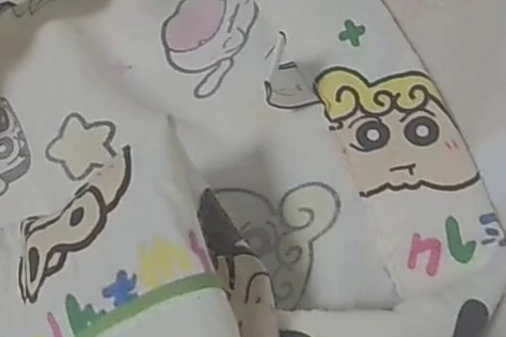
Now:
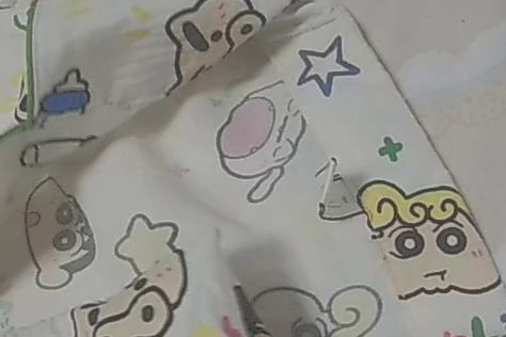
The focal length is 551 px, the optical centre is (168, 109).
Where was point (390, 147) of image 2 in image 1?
[351, 31]
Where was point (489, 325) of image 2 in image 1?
[466, 228]
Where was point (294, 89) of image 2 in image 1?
out of view
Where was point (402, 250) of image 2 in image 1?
[365, 142]
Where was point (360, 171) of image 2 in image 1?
[317, 57]
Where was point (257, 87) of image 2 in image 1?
out of view
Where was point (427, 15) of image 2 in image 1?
out of view
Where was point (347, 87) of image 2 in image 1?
out of view
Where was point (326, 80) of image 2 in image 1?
out of view
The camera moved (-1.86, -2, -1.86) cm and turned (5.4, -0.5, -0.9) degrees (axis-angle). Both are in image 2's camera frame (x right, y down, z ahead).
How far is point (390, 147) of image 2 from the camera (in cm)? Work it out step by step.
Same point in image 1: (351, 31)
Lens distortion: too large to triangulate
Depth ~ 17.5 cm
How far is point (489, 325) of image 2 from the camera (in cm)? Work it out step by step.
Same point in image 1: (466, 228)
Lens distortion: too large to triangulate
Depth ~ 13.1 cm
